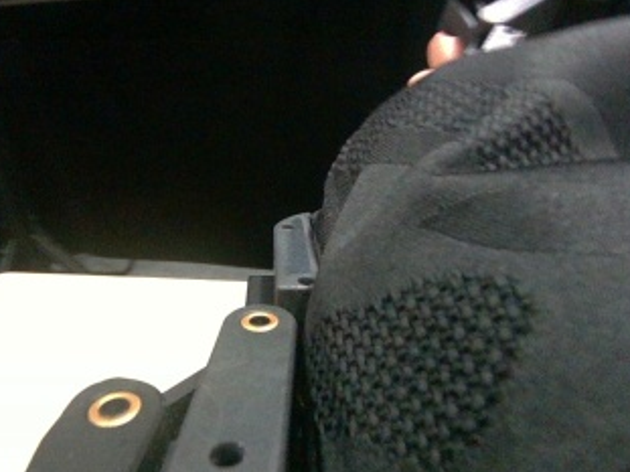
**In terms of depth, which comes first from the camera: the point at <284, 248> or the point at <351, 347>? Reply in plain English.**
The nearer one is the point at <351, 347>.

**If you measured straight from the point at <150, 138> to the point at <351, 347> with a ruler, what would you get? Reply in plain English.**
Around 1.056 meters.

**Does the point at <150, 138> sit beyond the 1.6 meters mark from the camera? Yes or no?**
No.

**In this picture, how far from the camera is the point at <400, 284>? Reply in plain English.**
Looks like 0.066 meters.

**Which is nearer to the camera, would you say: the point at <118, 319> or the point at <96, 402>? Reply in plain English.**
The point at <96, 402> is closer.

**How distant is the point at <96, 402> from the point at <284, 248>? Reply in plain English.**
I get 0.055 meters.

**What's the z-distance of the point at <177, 302> from the camera? Reply in plain English.**
I'd estimate 0.496 meters.

